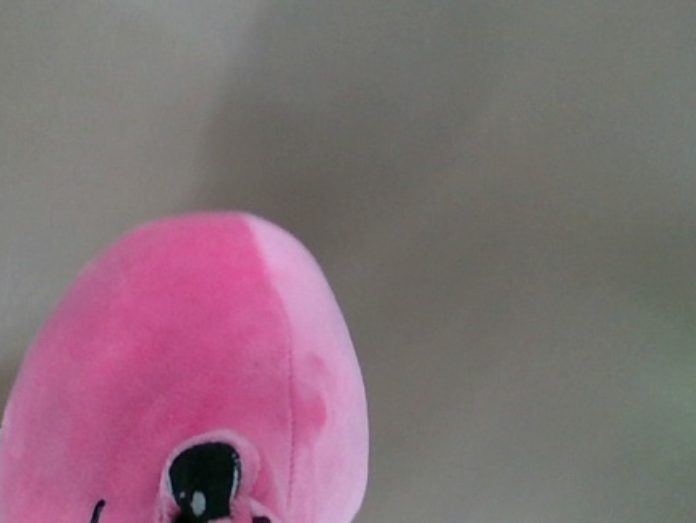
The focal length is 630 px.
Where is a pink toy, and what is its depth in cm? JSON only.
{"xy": [195, 355], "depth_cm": 17.0}
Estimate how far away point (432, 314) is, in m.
0.49
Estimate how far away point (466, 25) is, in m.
0.40
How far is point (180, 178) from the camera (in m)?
0.43
